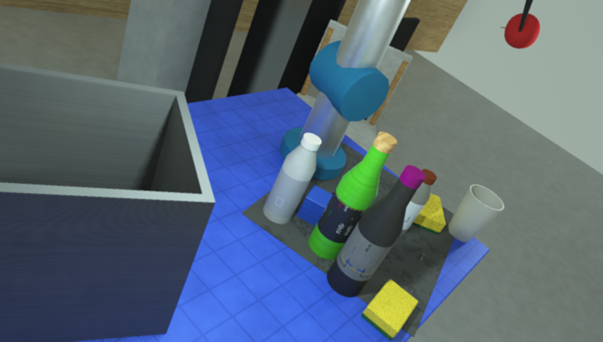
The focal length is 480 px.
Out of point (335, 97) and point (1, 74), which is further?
point (335, 97)

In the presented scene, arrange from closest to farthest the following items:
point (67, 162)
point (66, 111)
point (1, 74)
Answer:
point (1, 74) → point (66, 111) → point (67, 162)

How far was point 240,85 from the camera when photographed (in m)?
2.631

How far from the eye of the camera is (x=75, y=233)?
43.0 centimetres

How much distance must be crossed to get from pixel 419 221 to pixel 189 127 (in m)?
0.573

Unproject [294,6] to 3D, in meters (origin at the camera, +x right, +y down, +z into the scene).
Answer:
(-0.036, -0.785, 2.286)

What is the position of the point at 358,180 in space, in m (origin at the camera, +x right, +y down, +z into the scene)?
(0.085, 0.014, 0.713)

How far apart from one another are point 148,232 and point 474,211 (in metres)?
0.686

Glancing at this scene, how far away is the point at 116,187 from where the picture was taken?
651mm

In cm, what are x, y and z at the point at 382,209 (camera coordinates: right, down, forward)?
(11.2, 5.4, 66.5)

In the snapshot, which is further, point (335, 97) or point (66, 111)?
point (335, 97)

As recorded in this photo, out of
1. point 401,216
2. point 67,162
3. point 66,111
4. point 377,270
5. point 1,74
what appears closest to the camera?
point 1,74

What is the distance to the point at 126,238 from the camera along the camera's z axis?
45.5 centimetres

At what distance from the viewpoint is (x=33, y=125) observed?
55.3 centimetres

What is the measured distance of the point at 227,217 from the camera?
0.781m

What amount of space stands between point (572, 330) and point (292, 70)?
198.6cm

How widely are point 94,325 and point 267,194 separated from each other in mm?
400

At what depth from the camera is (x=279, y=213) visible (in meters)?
0.803

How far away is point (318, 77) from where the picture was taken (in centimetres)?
90.3

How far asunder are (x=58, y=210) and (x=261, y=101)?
76.3 centimetres

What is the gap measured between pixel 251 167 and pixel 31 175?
39.9 centimetres

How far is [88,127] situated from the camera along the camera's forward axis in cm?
57.8

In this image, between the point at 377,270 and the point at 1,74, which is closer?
the point at 1,74
